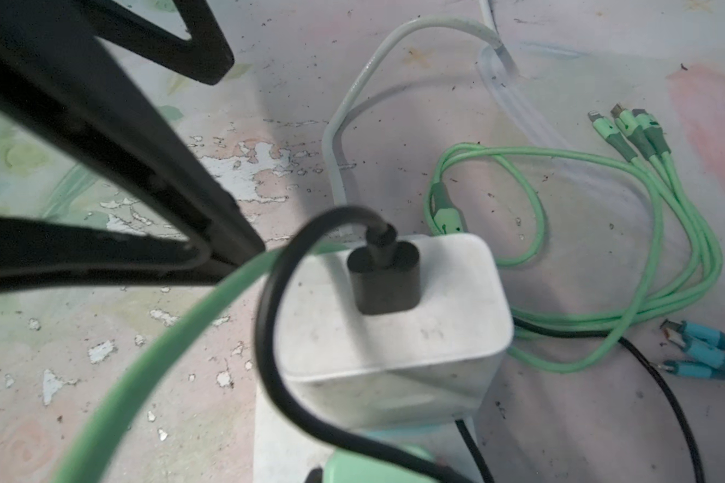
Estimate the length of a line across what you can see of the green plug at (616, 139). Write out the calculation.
Actual size ~ 3.9 cm
Edge pixels: (589, 112), (634, 157)
Size in pixels = sqrt((634 - 589)**2 + (157 - 112)**2) = 64 px
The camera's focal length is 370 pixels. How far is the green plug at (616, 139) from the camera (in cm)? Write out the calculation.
Distance from the camera = focal length * actual size / size in pixels = 370 * 3.9 / 64 = 22.5 cm
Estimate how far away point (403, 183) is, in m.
0.215
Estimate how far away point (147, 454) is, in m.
0.158
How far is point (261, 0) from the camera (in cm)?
30.4
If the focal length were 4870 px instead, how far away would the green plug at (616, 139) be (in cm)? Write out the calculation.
Distance from the camera = focal length * actual size / size in pixels = 4870 * 3.9 / 64 = 296.8 cm
